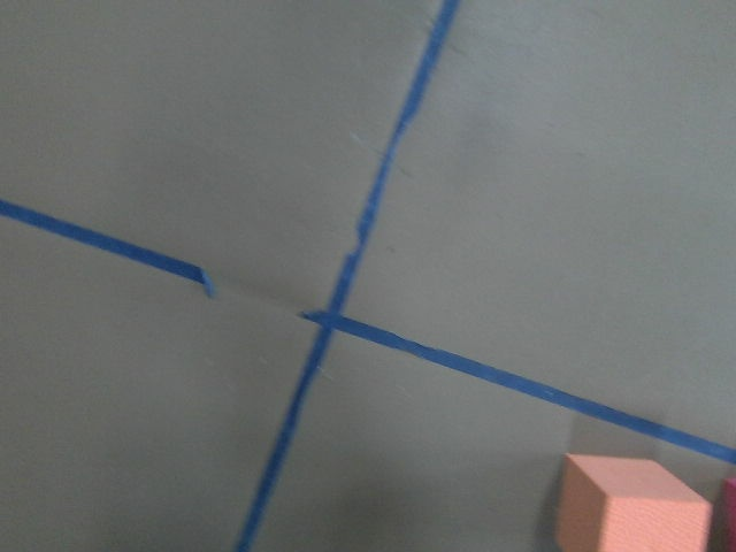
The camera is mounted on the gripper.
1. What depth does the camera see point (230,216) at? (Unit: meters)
0.341 m.
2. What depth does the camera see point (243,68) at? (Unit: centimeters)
33.3 cm.
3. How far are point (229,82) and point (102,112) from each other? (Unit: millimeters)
82 mm.
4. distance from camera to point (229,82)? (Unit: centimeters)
33.4 cm.
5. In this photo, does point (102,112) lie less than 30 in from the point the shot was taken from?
Yes.
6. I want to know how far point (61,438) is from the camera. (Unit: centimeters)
34.9 cm.
